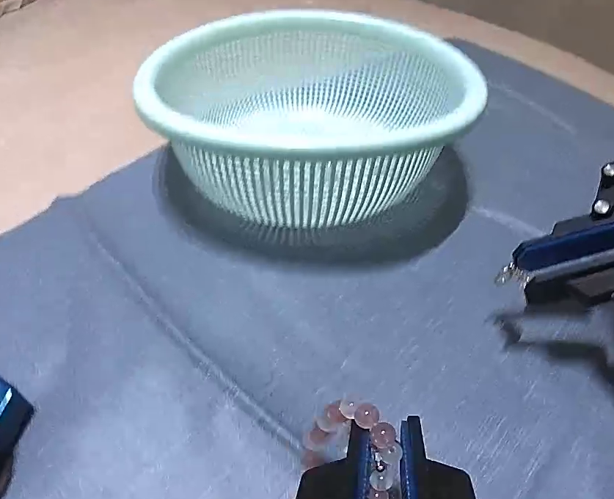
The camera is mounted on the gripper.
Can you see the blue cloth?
yes

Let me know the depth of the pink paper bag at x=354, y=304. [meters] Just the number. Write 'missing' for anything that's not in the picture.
missing

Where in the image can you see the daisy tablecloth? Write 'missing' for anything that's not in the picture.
missing

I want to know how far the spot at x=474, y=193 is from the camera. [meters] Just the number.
0.285

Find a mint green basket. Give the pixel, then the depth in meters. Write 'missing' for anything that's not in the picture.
x=310, y=120, 0.330 m

